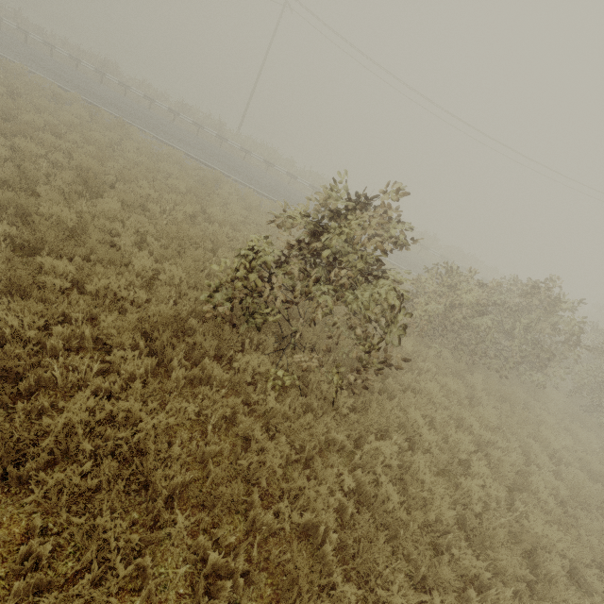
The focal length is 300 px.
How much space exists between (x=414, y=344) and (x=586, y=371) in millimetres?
7191

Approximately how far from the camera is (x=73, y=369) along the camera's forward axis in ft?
13.9

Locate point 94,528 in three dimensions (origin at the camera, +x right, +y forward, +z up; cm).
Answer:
(-207, 302, -226)

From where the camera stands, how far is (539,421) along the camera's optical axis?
8.54 m

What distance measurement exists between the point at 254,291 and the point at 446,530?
487cm

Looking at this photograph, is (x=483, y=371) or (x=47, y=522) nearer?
(x=47, y=522)

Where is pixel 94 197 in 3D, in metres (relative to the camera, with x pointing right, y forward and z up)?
(-5.73, 8.36, 2.89)

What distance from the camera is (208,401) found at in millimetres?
4496

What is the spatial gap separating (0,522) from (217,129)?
28336 millimetres

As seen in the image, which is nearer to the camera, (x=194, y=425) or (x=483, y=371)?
(x=194, y=425)

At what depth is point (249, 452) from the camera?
4.23 m

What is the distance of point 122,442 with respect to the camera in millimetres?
3488

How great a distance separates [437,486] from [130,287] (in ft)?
21.1

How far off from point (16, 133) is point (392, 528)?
13.8 m

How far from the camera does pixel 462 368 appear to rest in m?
9.28

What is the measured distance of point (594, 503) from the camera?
681 cm

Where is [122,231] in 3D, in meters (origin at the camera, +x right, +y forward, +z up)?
(-4.28, 7.19, 1.67)

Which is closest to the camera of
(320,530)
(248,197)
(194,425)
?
(320,530)

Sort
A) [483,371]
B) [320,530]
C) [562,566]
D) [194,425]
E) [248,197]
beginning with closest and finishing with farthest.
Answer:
1. [320,530]
2. [194,425]
3. [562,566]
4. [483,371]
5. [248,197]

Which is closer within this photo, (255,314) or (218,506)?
(218,506)
